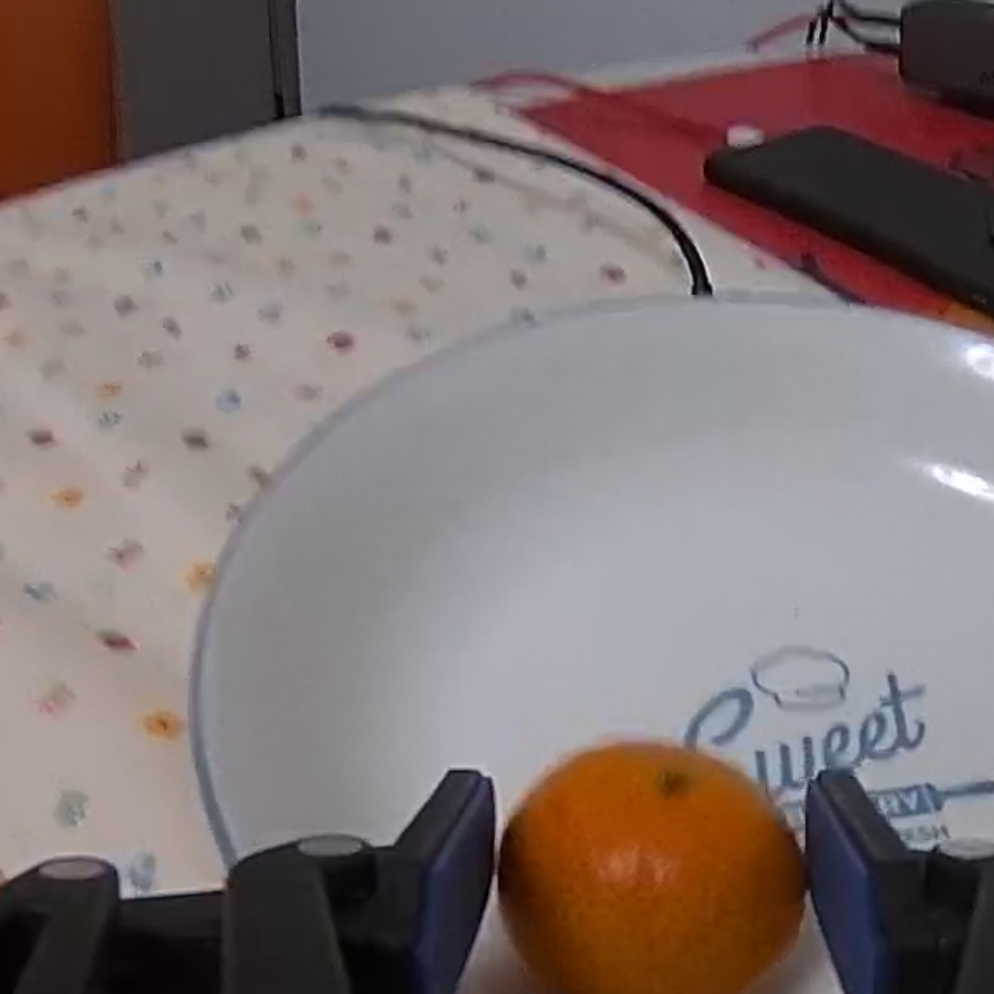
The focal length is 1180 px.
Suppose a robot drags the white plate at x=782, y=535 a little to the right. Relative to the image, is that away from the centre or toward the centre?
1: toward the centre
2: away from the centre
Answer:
2
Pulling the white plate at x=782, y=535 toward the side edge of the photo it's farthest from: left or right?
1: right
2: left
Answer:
2
